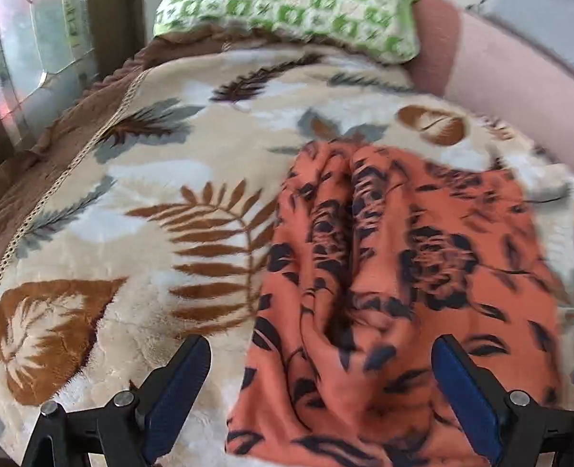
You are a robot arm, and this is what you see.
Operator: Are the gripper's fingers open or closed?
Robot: The gripper is open, with its fingers spread apart.
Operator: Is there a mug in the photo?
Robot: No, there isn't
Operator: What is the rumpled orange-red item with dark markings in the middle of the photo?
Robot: A piece of cloth
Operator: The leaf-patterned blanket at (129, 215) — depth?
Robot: Approximately 238 millimetres
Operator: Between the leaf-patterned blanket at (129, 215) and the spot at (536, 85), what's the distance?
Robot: Approximately 755 millimetres
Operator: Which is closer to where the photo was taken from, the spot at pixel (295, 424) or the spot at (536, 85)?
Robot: The spot at pixel (295, 424)
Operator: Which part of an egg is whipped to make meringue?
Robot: The egg white
